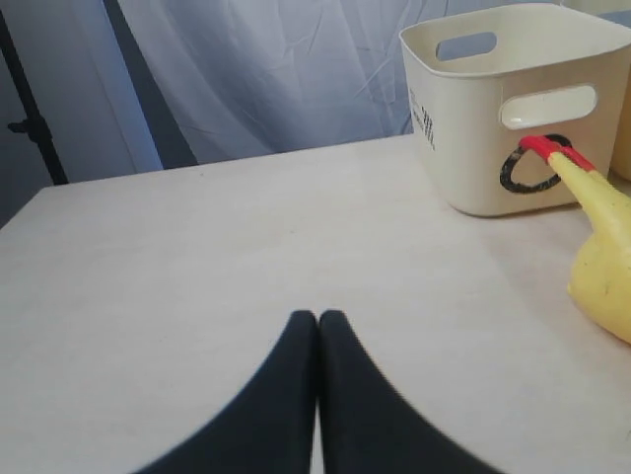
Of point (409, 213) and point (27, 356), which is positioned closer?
point (27, 356)

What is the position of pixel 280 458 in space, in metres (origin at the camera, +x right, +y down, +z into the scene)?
(-0.004, 0.030, 0.061)

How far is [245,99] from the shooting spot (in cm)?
89.2

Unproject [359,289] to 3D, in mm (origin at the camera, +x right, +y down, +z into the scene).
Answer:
(39, 64, 416)

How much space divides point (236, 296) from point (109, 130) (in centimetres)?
77.8

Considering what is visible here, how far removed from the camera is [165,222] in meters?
0.570

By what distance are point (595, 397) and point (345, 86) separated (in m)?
0.619

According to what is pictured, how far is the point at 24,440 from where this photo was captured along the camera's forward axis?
0.336m

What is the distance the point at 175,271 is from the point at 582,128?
394 mm

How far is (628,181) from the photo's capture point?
1.623 ft

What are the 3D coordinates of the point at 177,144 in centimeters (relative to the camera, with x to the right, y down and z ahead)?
(-28.2, -14.5, 100.8)

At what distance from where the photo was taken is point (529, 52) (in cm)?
57.1

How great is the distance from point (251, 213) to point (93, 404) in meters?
0.260

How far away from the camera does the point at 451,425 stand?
298 millimetres

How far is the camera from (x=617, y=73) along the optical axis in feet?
1.305

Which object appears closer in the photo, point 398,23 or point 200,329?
point 200,329

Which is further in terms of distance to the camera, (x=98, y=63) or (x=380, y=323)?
(x=98, y=63)

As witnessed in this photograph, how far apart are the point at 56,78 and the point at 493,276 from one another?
3.156 feet

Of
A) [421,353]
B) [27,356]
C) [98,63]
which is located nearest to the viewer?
[421,353]

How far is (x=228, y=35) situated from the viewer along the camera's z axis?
31.76 inches

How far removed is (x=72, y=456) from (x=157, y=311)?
136mm

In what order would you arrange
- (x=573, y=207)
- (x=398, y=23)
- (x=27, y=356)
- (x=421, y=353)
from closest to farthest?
1. (x=421, y=353)
2. (x=27, y=356)
3. (x=573, y=207)
4. (x=398, y=23)

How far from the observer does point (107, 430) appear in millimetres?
334
